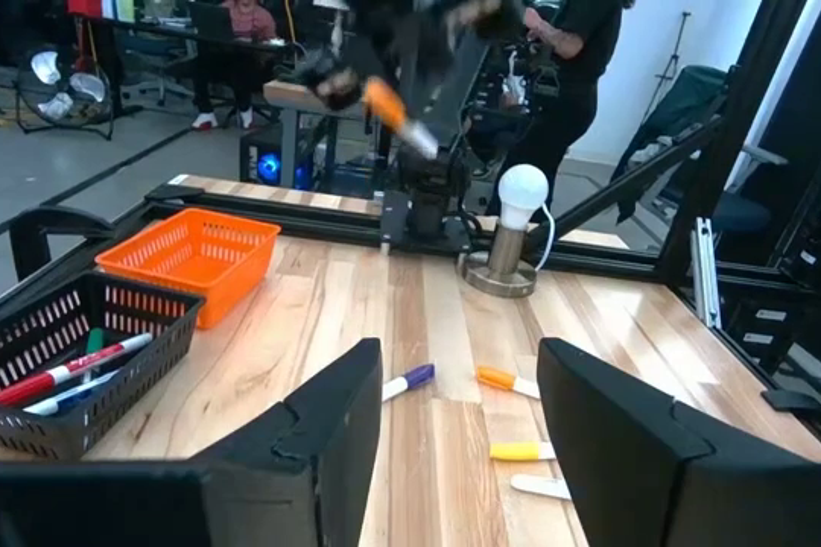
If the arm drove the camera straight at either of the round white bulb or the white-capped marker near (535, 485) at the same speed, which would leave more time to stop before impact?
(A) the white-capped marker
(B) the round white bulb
B

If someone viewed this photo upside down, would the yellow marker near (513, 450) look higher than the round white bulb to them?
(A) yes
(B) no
A

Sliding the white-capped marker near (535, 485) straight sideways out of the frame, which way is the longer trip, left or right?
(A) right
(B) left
B

